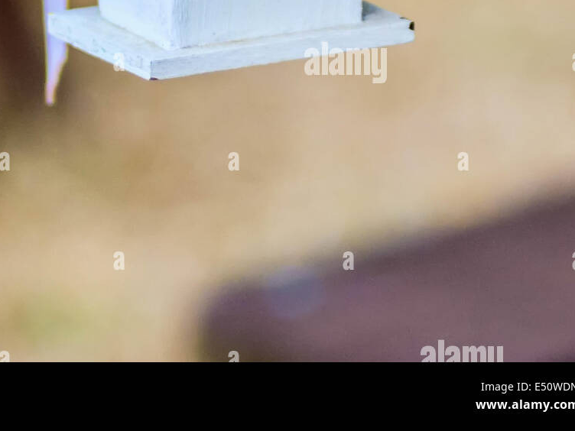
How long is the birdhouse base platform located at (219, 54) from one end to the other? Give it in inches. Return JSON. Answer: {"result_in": 3.1}
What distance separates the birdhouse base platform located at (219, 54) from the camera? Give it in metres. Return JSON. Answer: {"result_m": 0.504}
